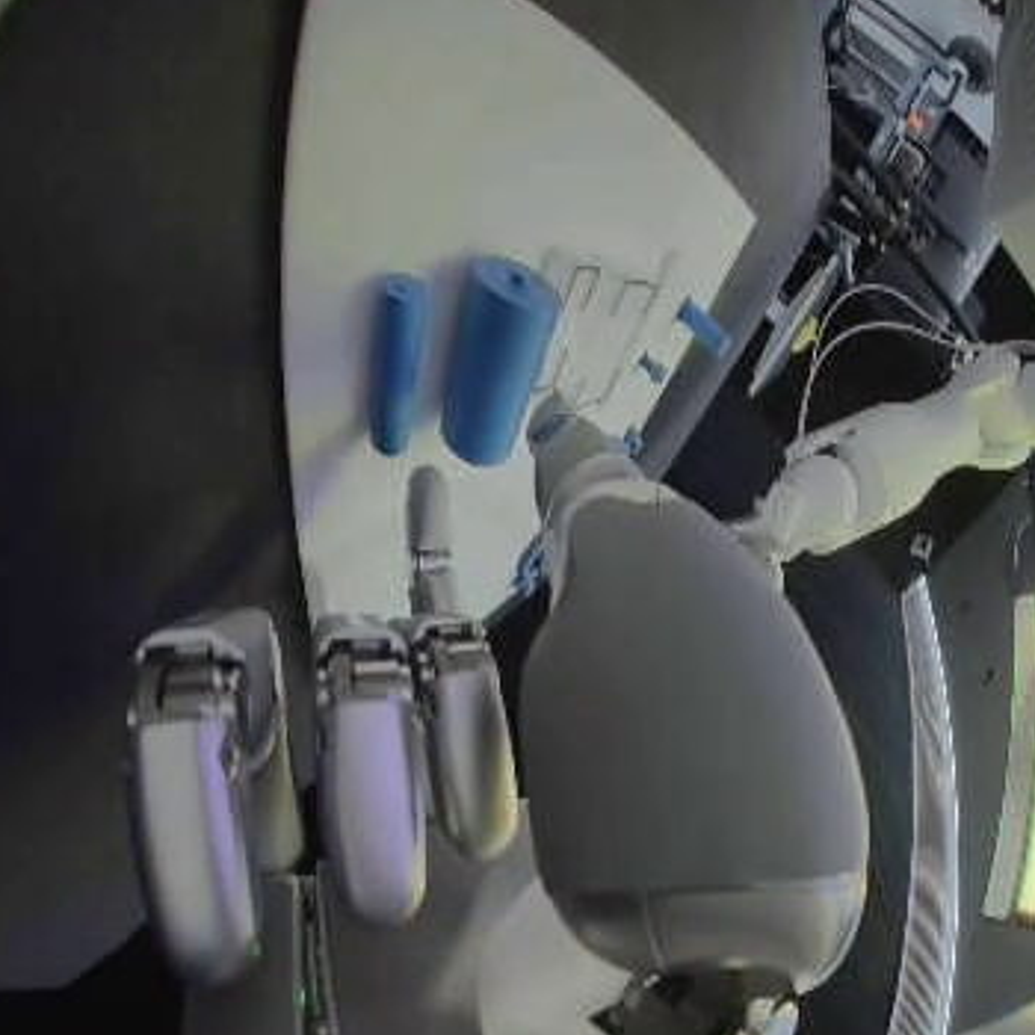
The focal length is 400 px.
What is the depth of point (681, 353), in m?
0.351
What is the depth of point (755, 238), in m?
0.297
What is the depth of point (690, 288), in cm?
25.9
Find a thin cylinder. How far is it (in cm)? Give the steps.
Pixel: (400, 359)
Endpoints: (389, 456), (403, 277)
Span in pixels = √((403 − 389)² + (456 − 277)²) = 180 px
Real span ≈ 4.9 cm
Distance from the camera = focal length × real span / span in pixels = 400 × 4.9 / 180 = 10.9 cm
